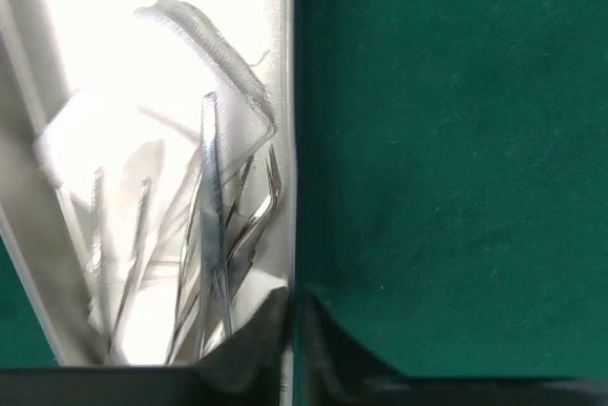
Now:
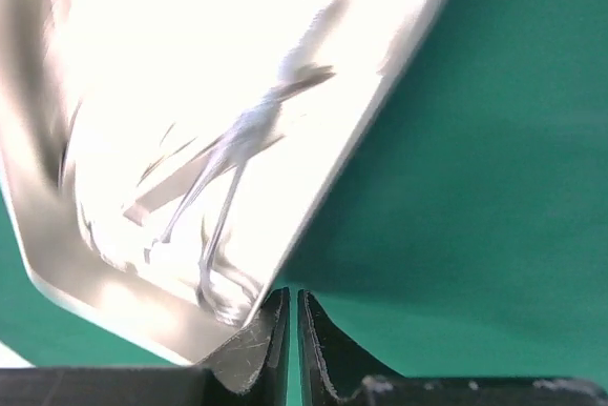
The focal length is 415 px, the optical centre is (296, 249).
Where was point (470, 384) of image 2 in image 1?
on the gripper
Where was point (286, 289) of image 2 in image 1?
moved
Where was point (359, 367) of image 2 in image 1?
on the gripper
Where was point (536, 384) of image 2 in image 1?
on the gripper
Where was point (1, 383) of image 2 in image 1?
on the gripper
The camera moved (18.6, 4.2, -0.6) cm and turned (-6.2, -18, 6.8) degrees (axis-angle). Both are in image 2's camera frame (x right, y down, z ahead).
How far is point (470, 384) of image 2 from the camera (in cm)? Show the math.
Same point in image 1: it moves with the camera, so can't triangulate
Depth by eye ≈ 3.3 cm
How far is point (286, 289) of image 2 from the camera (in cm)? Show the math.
Same point in image 1: it moved, so can't triangulate
Depth by eye ≈ 14.3 cm
